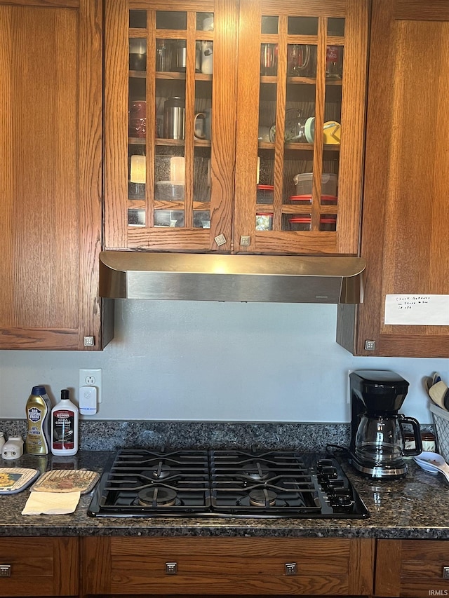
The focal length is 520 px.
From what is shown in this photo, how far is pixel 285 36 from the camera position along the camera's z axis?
163cm

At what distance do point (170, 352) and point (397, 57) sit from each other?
4.25 ft

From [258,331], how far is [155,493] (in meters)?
0.73

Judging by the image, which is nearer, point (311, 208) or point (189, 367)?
point (311, 208)

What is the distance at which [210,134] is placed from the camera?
1.66 metres

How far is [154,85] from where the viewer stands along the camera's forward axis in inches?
64.5

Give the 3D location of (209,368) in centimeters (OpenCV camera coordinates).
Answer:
(-6, 27, 206)

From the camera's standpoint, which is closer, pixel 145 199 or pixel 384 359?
pixel 145 199

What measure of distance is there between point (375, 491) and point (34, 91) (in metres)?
1.68

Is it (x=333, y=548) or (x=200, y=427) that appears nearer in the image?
(x=333, y=548)

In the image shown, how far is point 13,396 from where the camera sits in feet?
6.64

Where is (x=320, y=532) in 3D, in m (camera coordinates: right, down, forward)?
(0.27, 0.66, 1.48)

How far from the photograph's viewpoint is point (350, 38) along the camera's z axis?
5.38 feet

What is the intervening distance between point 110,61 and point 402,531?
1646 mm

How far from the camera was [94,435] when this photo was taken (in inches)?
79.1

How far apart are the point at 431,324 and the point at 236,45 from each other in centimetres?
108

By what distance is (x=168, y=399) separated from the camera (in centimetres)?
205

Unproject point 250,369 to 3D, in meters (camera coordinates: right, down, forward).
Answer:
(0.10, 0.28, 2.06)

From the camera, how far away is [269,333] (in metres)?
2.05

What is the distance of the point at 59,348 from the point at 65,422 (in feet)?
1.25

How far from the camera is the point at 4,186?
1.65m
